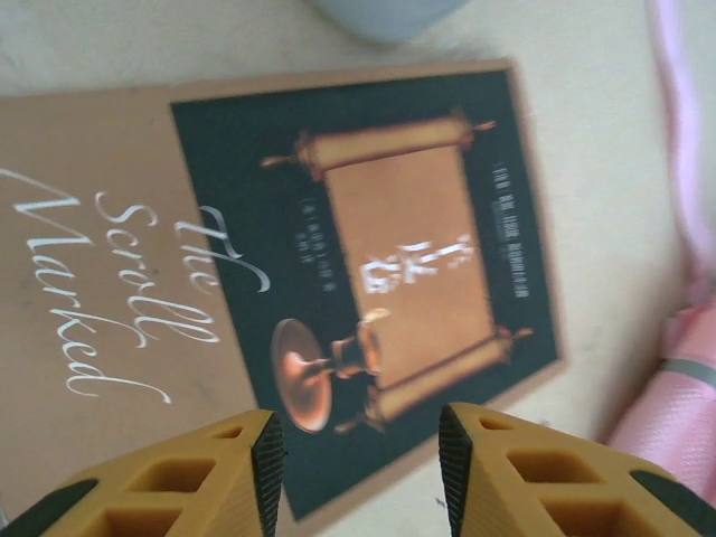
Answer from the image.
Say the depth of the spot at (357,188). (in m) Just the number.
0.152
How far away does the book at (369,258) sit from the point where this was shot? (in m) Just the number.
0.155
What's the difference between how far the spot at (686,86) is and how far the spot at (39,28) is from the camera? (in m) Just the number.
0.145
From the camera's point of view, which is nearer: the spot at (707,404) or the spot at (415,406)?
spot at (415,406)
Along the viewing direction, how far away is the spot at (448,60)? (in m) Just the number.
0.186
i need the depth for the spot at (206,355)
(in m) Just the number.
0.129
